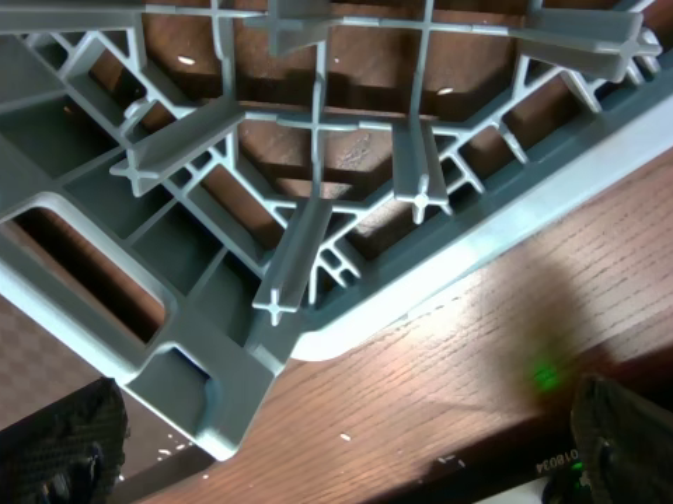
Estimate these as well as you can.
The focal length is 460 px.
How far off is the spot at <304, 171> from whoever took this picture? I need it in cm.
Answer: 21.2 cm
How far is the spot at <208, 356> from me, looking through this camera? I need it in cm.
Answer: 17.0 cm
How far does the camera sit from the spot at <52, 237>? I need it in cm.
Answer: 24.1 cm
